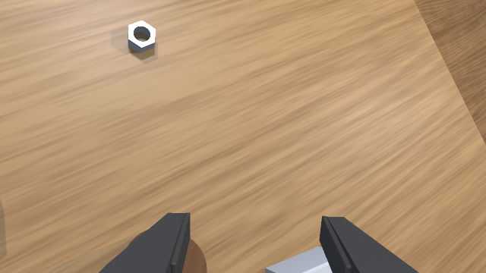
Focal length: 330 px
end effector approach distance the spot at (141, 80): 10 centimeters
pre-approach gripper alignment for the nut: left by 7 centimeters, then up by 8 centimeters
distance camera to the nut: 21 centimeters
the spot at (38, 249) distance from lens: 18 centimeters
fingertip-to-spot at (444, 116) distance: 25 centimeters
the spot at (141, 80) lateral position vs fingertips: left by 7 centimeters
